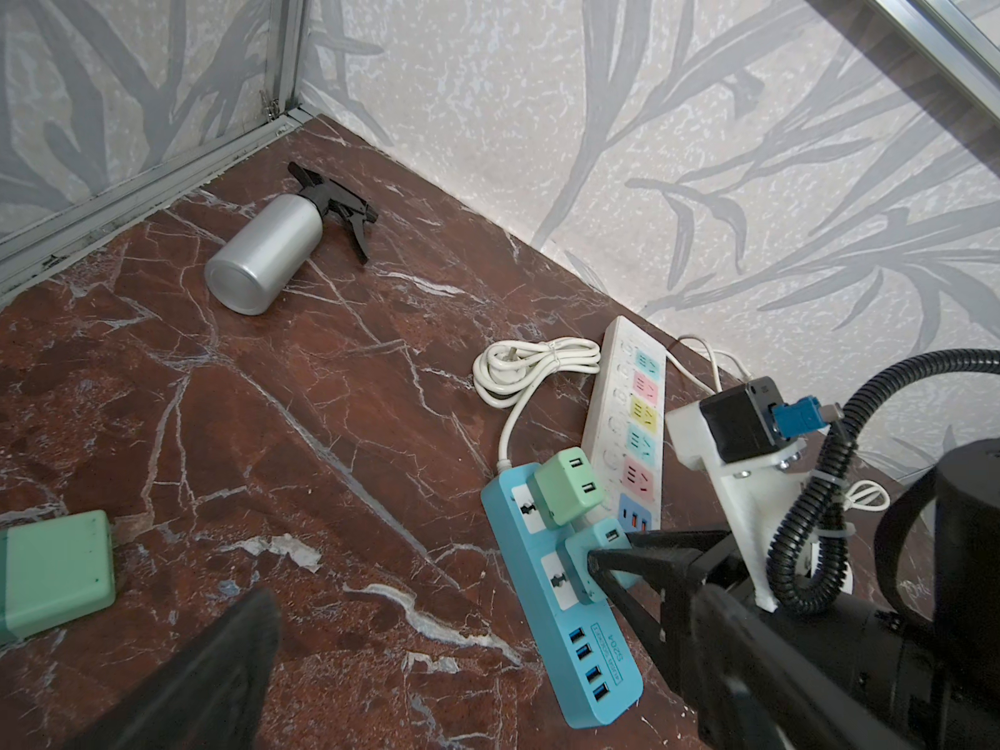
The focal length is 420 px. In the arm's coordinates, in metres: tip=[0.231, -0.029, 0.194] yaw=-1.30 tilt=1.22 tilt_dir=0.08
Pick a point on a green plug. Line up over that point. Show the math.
Green plug: at (35, 571)
Spot straight below the gripper: (313, 702)
Gap right in the image ≈ -0.132 m
Gap up in the image ≈ 0.038 m
Image right, in the arm's axes = (cos(yaw), sin(yaw)) = (cos(-1.30), sin(-1.30)) = (0.267, -0.964)
Image up, in the arm's axes = (-sin(yaw), cos(yaw)) = (0.964, 0.267)
Move = gap right × image right + gap up × image up = -0.132 × (0.267, -0.964) + 0.038 × (0.964, 0.267) = (0.001, 0.137) m
New position = tip + move = (0.231, -0.029) + (0.001, 0.137) = (0.232, 0.108) m
Length of the move = √(0.001² + 0.137²) = 0.137 m
Lined up before moving (within 0.02 m)? 0.137 ≥ 0.02, so no
